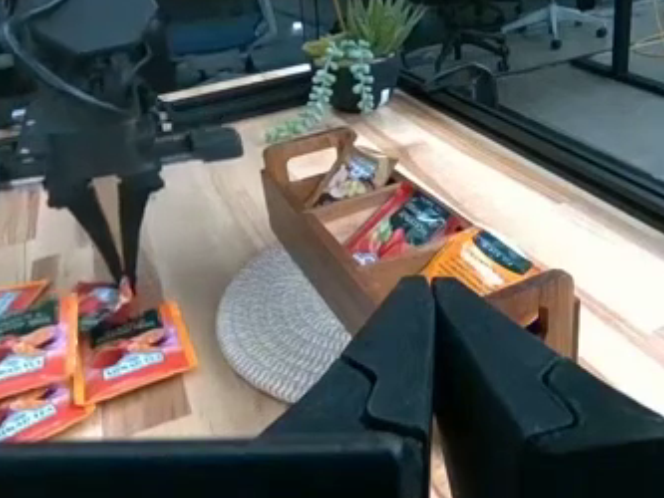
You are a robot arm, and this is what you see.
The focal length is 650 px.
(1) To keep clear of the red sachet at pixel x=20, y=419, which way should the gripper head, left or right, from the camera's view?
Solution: right
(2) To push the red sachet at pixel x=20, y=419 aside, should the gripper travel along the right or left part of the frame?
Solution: left
